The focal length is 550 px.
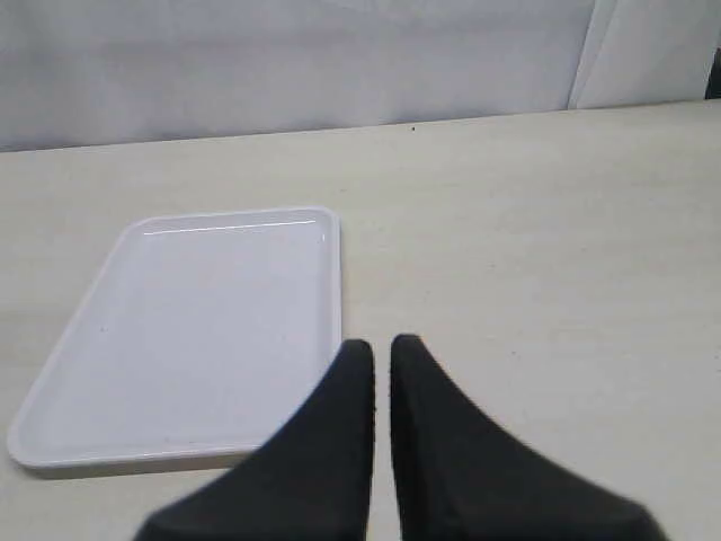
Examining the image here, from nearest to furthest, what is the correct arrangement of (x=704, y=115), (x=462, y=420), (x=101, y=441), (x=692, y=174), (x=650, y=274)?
(x=462, y=420) → (x=101, y=441) → (x=650, y=274) → (x=692, y=174) → (x=704, y=115)

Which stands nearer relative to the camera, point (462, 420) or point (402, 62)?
point (462, 420)

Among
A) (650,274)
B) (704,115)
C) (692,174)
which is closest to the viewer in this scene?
(650,274)

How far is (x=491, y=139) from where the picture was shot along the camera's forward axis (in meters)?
0.642

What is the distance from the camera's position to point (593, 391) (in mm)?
341

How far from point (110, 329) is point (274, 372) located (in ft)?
0.436

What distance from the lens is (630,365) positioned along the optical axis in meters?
0.358

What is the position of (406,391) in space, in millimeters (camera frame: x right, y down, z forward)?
(8, 23, 90)

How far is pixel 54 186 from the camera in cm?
59.4

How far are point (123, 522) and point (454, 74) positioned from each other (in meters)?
0.567

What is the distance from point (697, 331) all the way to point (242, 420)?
0.306 meters

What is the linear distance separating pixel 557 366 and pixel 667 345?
0.262 ft

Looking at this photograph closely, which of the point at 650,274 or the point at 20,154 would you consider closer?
the point at 650,274

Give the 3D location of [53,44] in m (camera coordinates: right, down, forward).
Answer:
(-0.335, -0.223, 0.615)

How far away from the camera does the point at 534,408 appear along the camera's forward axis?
13.05 inches

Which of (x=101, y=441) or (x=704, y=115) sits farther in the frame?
(x=704, y=115)

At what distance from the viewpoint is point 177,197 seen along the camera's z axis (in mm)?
562

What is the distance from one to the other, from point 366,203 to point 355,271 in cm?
10.9

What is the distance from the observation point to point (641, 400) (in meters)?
0.335

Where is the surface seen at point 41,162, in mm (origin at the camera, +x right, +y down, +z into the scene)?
(-364, -97, 642)

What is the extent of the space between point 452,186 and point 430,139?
0.114 m

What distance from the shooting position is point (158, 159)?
0.635 meters

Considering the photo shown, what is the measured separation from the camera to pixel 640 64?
2.198 ft
